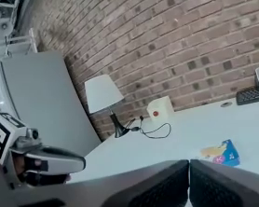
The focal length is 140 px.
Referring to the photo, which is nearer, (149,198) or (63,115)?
(149,198)

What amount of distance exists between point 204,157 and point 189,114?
0.392 meters

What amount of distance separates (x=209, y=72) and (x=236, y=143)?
43.7 centimetres

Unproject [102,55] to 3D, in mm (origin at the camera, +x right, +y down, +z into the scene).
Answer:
(-207, -333, 1036)

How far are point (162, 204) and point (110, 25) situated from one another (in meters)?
1.010

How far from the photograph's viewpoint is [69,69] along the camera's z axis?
136.3 cm

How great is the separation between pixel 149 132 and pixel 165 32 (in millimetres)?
535

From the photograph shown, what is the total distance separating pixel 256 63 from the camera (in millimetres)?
450

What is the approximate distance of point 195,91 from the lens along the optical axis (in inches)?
27.86

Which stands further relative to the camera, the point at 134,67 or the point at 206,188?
the point at 134,67

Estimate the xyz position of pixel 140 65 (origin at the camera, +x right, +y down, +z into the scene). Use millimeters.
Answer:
(57, -229, 866)

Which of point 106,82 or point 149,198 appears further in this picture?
point 106,82

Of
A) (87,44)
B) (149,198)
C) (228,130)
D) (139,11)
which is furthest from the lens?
(87,44)

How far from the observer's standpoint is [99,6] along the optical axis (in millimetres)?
907

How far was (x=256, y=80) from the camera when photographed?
0.476m

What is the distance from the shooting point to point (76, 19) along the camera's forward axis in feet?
3.587

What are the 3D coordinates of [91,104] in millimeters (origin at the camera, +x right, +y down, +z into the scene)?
(-208, 3, 833)

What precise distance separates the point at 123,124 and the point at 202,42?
84.1cm

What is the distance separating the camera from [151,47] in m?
0.776

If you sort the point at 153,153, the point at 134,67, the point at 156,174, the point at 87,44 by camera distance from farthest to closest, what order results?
the point at 87,44 → the point at 134,67 → the point at 153,153 → the point at 156,174

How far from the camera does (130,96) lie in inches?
39.67

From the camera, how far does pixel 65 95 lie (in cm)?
121.6

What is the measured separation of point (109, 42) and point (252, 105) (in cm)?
92.6
